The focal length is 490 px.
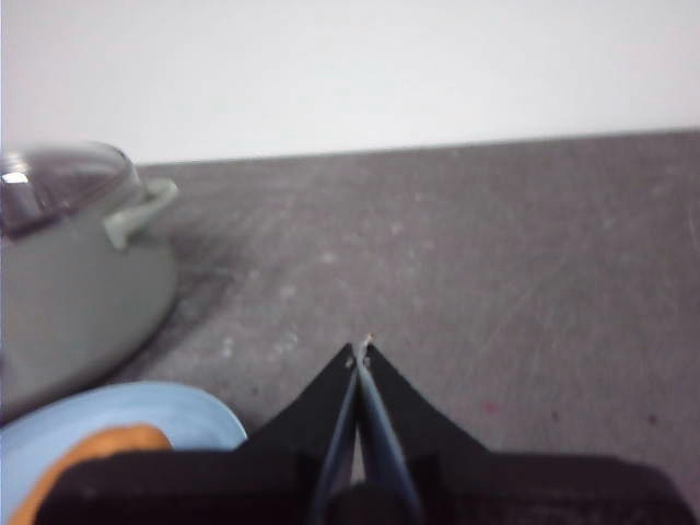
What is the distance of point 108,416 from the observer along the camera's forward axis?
1.062 ft

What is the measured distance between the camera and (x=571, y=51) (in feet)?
2.15

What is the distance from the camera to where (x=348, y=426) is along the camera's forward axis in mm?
109

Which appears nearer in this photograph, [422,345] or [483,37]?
[422,345]

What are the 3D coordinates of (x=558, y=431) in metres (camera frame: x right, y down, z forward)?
(0.115, 0.098, 0.285)

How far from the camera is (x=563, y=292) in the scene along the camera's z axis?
1.296 feet

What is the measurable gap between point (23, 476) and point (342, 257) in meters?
0.30

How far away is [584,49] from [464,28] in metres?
0.16

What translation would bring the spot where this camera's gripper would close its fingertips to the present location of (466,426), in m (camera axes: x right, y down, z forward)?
(0.065, 0.073, 0.163)

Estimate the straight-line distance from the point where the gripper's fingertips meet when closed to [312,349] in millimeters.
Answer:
250

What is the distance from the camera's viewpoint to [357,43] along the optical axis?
2.312ft

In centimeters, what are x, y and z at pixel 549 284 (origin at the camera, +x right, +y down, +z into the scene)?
(15.7, 2.0, 40.6)

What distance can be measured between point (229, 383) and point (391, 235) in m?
0.23

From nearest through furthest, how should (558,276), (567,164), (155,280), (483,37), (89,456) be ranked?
(89,456) → (155,280) → (558,276) → (567,164) → (483,37)

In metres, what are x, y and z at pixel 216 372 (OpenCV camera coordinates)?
(-0.106, 0.083, 0.368)

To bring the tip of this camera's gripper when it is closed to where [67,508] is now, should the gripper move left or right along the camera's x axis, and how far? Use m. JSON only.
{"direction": "left", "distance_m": 0.031}

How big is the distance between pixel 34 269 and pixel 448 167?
501mm

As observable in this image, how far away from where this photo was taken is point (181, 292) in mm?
475

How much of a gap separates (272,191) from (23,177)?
29.8 cm

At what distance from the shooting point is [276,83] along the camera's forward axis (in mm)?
758

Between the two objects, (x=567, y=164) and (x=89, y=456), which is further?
(x=567, y=164)

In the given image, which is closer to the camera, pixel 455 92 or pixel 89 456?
pixel 89 456

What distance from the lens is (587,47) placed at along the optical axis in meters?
0.65

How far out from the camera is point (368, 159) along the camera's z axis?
0.74 meters

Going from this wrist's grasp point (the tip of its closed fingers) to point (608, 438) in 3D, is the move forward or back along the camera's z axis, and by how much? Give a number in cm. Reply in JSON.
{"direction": "forward", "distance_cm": 14.3}

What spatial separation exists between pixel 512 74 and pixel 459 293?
16.29 inches

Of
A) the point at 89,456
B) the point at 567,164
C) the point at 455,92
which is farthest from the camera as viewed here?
the point at 455,92
